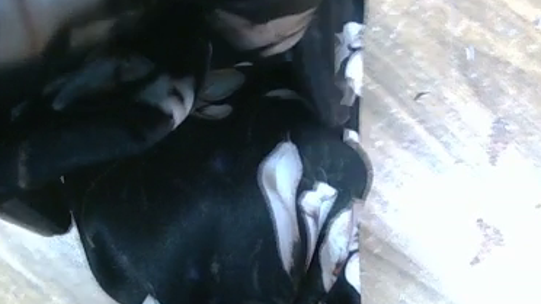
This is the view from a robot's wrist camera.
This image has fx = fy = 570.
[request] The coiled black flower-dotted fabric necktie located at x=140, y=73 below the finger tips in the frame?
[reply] no
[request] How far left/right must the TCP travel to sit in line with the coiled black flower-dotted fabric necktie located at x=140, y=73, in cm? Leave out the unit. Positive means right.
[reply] -1.2
